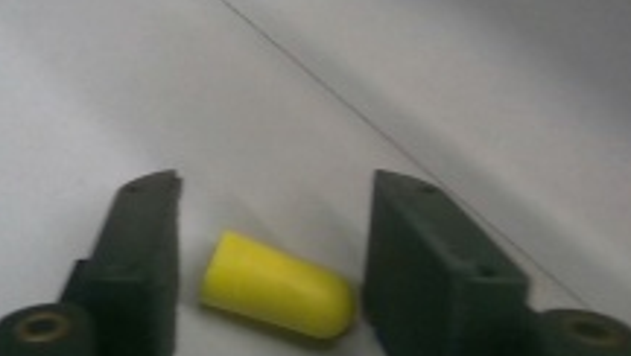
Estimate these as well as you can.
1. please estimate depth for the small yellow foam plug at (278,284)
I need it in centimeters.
10.0 centimeters, roughly.
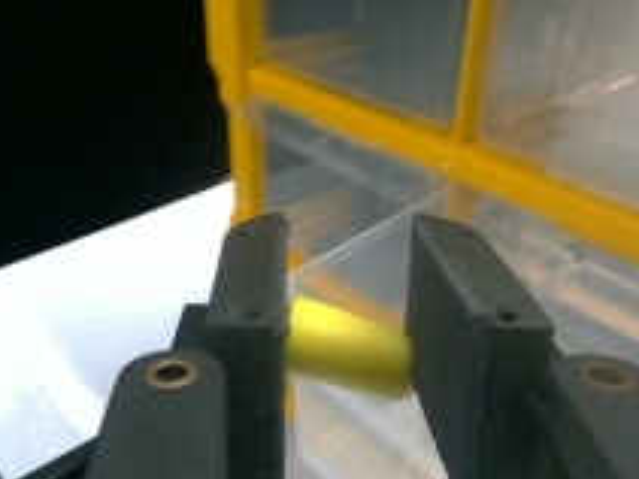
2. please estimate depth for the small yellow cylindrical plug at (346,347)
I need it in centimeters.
8.9 centimeters, roughly.
